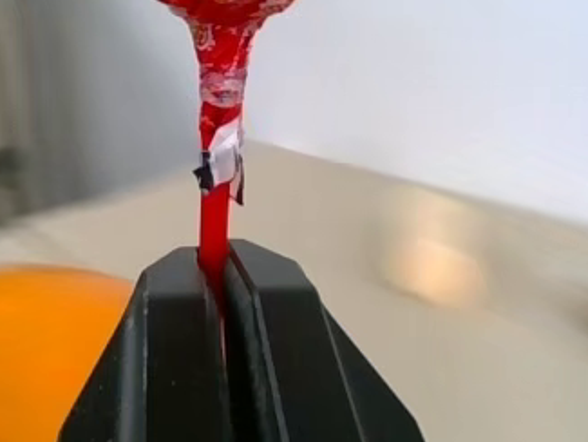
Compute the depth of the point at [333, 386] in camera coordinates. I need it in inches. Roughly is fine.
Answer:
3 in
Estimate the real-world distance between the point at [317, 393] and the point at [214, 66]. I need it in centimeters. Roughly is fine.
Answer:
4 cm
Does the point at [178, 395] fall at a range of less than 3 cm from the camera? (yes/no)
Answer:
No
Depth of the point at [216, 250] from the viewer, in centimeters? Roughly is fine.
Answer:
9 cm
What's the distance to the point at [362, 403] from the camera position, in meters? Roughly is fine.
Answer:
0.07 m
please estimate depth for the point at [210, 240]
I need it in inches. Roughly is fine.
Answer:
4 in
